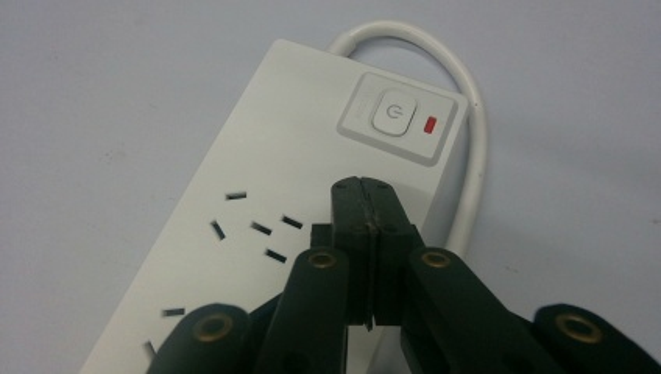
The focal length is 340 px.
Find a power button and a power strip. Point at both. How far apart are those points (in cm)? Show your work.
Power button: pixel (395, 109), depth ≈ 12.4 cm
Power strip: pixel (334, 120), depth ≈ 12.7 cm
Gap in the image plane ≈ 2.2 cm
Depth gap = 12.7 - 12.4 = 0.3 cm
Total distance = √(gap in the image plane² + depth gap²) = √(2.2² + 0.3²) = 2.2 cm
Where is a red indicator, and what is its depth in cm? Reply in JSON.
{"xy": [431, 125], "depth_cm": 12.1}
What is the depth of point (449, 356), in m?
0.053
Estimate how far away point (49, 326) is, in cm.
13.9
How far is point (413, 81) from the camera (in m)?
0.129
